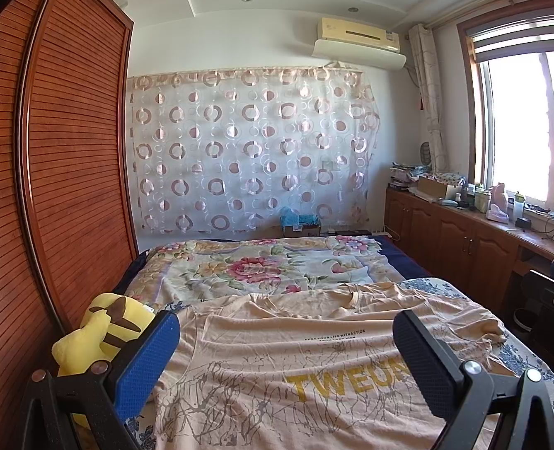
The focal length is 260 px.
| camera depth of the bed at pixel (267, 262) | 4.1 ft |
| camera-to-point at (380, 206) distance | 7.4 ft |
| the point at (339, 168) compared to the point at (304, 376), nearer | The point at (304, 376) |
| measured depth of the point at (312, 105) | 6.4 ft |
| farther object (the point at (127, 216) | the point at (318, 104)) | The point at (318, 104) |
